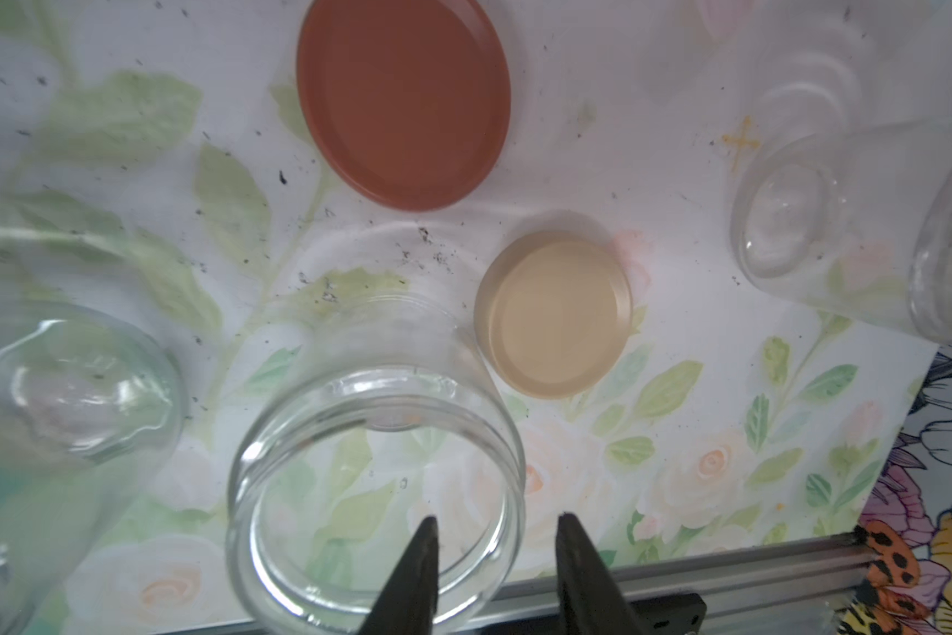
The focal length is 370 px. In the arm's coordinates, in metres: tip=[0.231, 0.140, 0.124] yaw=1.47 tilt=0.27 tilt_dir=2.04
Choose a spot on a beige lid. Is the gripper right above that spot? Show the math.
Beige lid: at (553, 303)
Where the gripper would land: (453, 349)
Gap right in the picture ≈ 0.052 m
Gap up in the picture ≈ 0.025 m
Picture right, in the arm's axes = (cos(yaw), sin(yaw)) = (cos(1.47), sin(1.47)) = (0.101, 0.995)
Picture up, in the arm's axes = (-sin(yaw), cos(yaw)) = (-0.995, 0.101)
Move = gap right × picture right + gap up × picture up = 0.052 × (0.101, 0.995) + 0.025 × (-0.995, 0.101) = (-0.020, 0.054) m
New position = tip + move = (0.231, 0.140) + (-0.020, 0.054) = (0.211, 0.194) m
Length of the move = √((-0.020)² + 0.054²) = 0.058 m
Lined up (within 0.02 m)? 0.058 ≥ 0.02, so no
